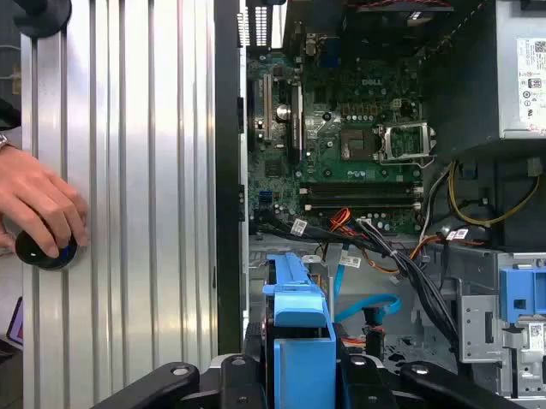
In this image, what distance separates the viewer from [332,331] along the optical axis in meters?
0.116

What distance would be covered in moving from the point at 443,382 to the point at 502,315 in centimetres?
25.5

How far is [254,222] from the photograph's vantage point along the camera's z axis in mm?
420

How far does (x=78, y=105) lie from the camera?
459mm

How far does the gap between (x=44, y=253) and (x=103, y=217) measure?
8.2cm

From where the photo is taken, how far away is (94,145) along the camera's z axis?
45.7 centimetres

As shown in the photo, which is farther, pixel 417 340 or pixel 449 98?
pixel 417 340

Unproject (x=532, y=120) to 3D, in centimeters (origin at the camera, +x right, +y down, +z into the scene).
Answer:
(24.0, -7.8, 31.3)

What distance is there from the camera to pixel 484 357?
0.302 metres

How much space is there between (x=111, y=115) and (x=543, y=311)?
53.0 centimetres

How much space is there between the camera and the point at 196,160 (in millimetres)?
466

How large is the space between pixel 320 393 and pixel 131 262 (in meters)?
0.403

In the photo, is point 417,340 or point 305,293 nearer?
point 305,293

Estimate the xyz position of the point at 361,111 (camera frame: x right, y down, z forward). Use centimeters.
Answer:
(11.6, -12.2, 44.8)

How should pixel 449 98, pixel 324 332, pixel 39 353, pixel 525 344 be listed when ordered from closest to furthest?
pixel 324 332
pixel 525 344
pixel 449 98
pixel 39 353

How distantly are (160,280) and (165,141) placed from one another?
0.188m

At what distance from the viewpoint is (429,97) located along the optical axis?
44.1 centimetres

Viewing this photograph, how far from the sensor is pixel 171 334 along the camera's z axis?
45.5 centimetres

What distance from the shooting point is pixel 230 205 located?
28.6 cm

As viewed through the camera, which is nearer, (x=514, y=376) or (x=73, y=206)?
(x=514, y=376)

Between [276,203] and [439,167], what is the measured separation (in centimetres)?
22.6

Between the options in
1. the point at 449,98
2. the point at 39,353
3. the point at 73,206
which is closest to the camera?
the point at 449,98

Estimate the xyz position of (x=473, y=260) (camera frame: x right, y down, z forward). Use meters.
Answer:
(0.202, 0.056, 0.340)
